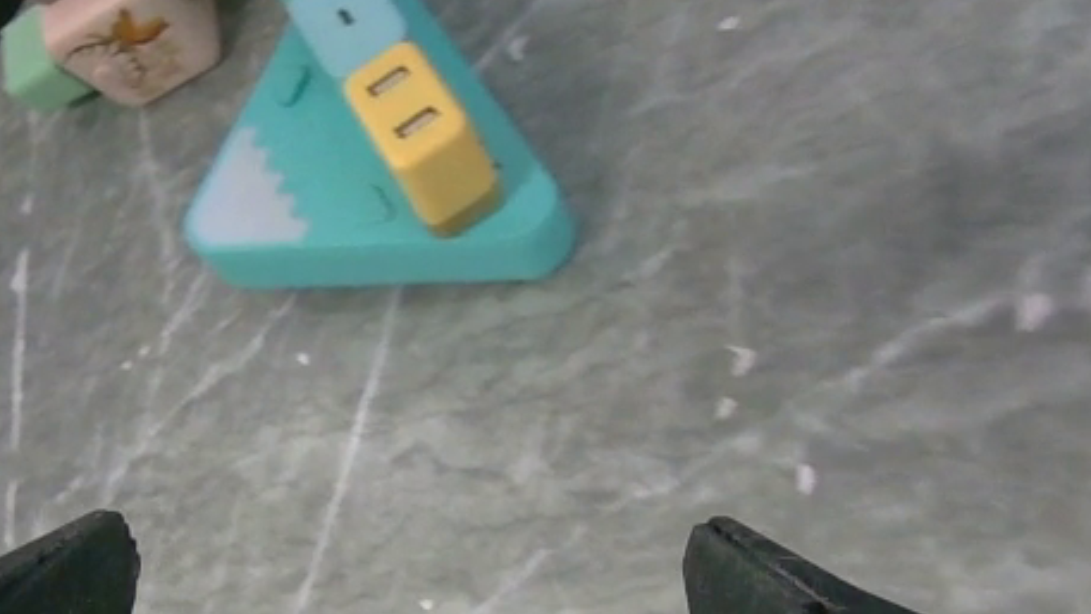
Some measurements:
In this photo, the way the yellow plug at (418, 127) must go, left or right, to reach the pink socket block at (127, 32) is left.
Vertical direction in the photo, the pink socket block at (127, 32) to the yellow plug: down.
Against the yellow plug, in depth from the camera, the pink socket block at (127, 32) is farther.
